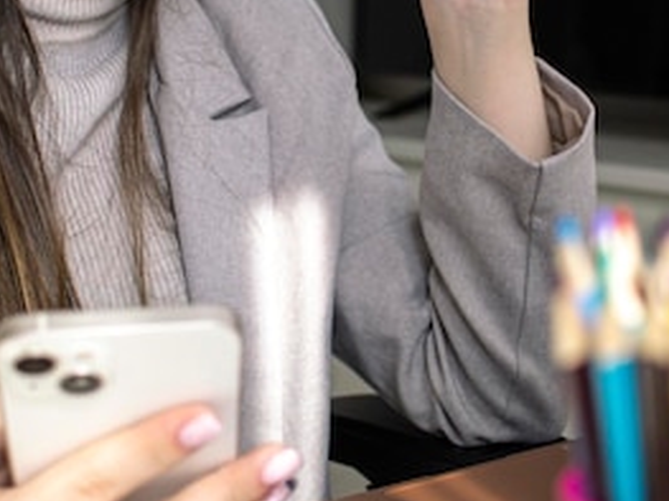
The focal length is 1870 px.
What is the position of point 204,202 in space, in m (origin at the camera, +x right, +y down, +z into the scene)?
(-0.09, -0.03, 1.24)

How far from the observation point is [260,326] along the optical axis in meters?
1.27

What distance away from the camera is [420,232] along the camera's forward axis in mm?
1310

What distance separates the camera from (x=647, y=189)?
2.53 meters

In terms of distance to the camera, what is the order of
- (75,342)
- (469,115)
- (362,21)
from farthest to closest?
(362,21), (469,115), (75,342)

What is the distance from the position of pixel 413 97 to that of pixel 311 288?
1.86 m

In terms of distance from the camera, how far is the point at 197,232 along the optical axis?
123 centimetres

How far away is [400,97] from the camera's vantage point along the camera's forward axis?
3.16 meters

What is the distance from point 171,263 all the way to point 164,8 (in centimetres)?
19

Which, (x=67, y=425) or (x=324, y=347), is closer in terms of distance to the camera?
(x=67, y=425)

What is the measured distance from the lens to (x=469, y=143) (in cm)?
119

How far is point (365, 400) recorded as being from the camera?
4.37 feet

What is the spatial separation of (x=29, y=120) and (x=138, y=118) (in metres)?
0.09

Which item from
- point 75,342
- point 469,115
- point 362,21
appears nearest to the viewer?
point 75,342

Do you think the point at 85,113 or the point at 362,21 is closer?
the point at 85,113

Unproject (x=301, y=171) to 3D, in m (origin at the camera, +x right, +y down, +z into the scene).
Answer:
(-0.02, -0.06, 1.30)

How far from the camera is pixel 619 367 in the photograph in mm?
396

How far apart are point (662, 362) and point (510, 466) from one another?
583 millimetres

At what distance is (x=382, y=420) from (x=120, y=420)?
66cm

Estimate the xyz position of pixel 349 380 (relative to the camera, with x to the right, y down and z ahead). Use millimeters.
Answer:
(24, 201, 2926)

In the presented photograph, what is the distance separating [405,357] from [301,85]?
21cm

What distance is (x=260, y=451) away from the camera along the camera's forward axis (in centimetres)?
67
